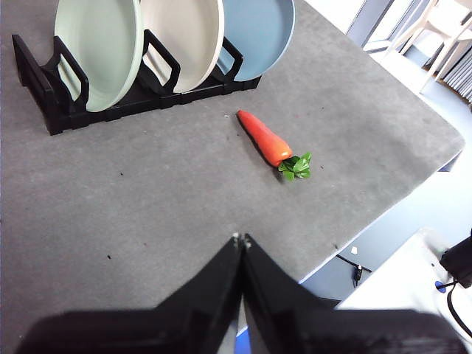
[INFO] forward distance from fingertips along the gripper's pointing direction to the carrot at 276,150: 41.5 cm
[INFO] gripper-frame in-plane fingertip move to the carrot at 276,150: Right by 5.7 cm, then down by 7.9 cm
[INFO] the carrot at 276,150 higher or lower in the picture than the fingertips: Higher
